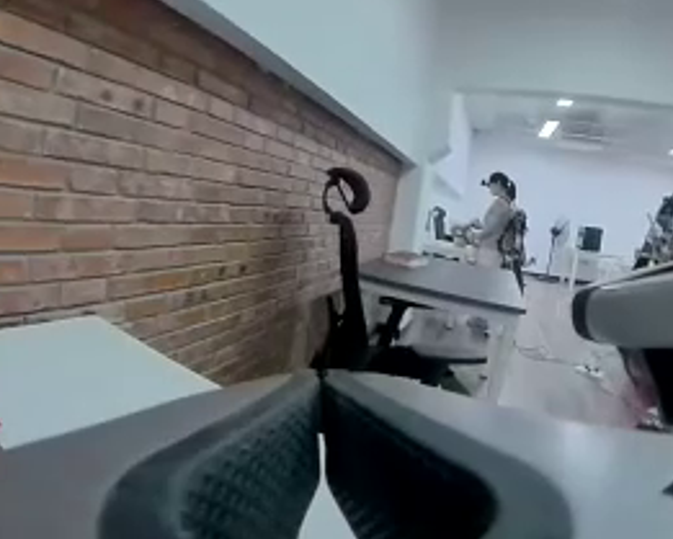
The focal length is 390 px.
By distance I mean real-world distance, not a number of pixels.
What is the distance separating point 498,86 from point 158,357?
2931 millimetres

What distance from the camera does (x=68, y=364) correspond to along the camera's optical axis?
0.525 metres

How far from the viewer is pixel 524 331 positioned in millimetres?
3827

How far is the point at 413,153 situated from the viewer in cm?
264.3

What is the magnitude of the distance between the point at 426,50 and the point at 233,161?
7.014ft

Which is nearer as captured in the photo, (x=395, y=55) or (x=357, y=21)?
(x=357, y=21)

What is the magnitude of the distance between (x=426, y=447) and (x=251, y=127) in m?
1.155

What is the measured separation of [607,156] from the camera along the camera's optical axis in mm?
5079

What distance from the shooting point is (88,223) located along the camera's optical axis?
68.8 centimetres

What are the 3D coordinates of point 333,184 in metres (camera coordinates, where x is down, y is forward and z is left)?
(-0.295, 1.330, 0.008)

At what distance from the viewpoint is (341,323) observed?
1.278 m

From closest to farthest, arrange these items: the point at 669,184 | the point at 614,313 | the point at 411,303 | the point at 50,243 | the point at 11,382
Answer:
the point at 614,313
the point at 11,382
the point at 50,243
the point at 411,303
the point at 669,184

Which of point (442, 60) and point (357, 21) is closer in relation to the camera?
point (357, 21)

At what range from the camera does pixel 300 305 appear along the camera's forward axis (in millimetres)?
1738

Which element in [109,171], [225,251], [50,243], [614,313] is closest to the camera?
[614,313]

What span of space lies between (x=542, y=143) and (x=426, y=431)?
21.190ft

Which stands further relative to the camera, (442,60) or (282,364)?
(442,60)

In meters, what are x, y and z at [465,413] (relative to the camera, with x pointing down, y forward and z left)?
(0.036, 0.094, -0.031)

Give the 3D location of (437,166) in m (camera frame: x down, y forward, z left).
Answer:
(-0.849, 3.146, -0.857)

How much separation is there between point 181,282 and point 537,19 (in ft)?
10.136

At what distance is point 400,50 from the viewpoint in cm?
191.1

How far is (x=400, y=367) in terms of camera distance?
1.416 meters

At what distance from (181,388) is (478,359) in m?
0.884
